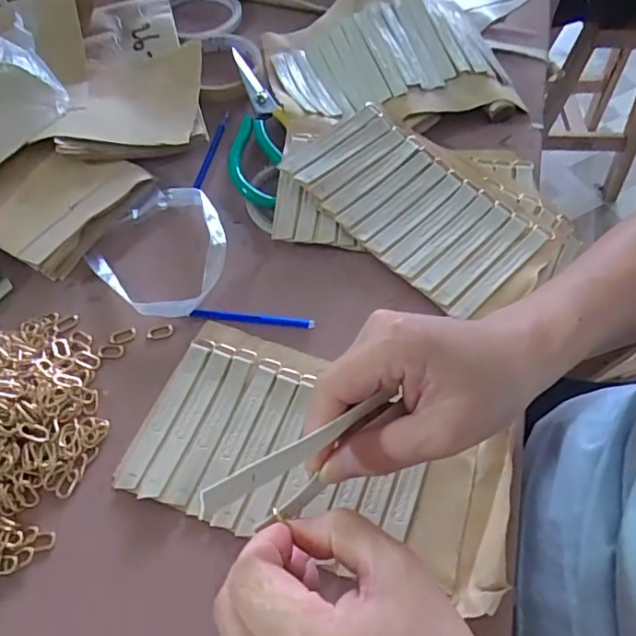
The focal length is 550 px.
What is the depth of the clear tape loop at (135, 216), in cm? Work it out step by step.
Edges: (214, 207), (124, 300)
Real span ≈ 9.8 cm
Apparent span = sqrt((214 - 124)^2 + (300 - 207)^2) = 129 px
Distance = focal length * real span / apparent span = 550 * 9.8 / 129 = 41.8 cm
